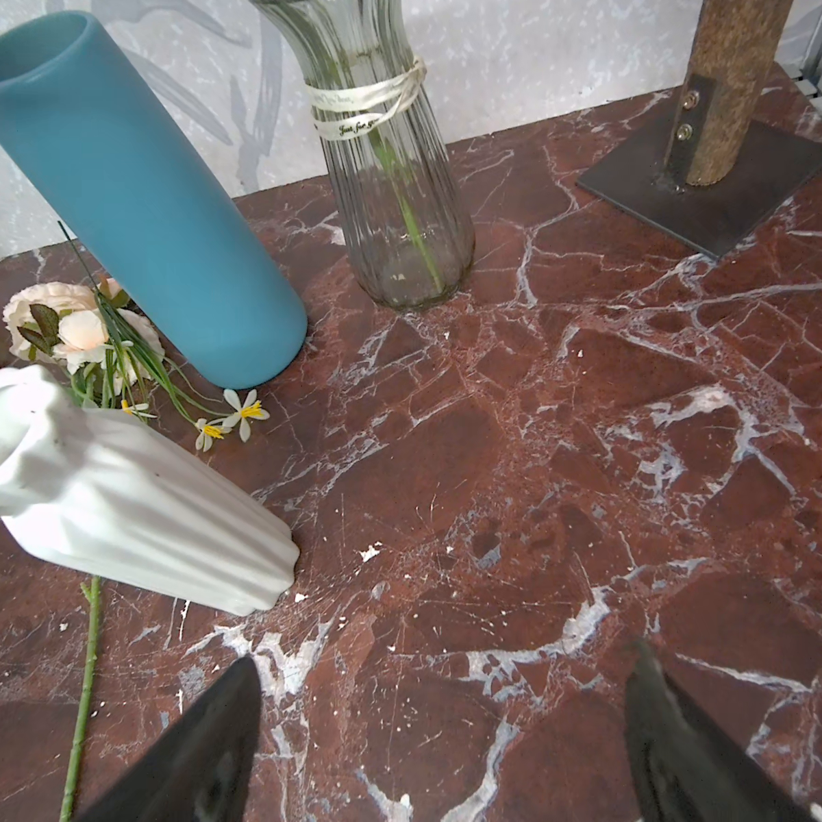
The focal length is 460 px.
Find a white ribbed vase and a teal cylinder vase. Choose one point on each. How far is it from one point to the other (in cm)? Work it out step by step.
White ribbed vase: at (101, 490), depth ≈ 17.2 cm
Teal cylinder vase: at (132, 200), depth ≈ 25.0 cm
Difference across the image ≈ 14.1 cm
Depth difference = 25.0 − 17.2 = 7.8 cm
Total distance = √(difference across the image² + depth difference²) = √(14.1² + 7.8²) = 16.1 cm
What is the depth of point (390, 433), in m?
0.338
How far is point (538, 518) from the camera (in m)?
0.287
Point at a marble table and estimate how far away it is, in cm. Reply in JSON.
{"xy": [686, 441], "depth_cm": 29.2}
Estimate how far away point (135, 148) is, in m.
0.240
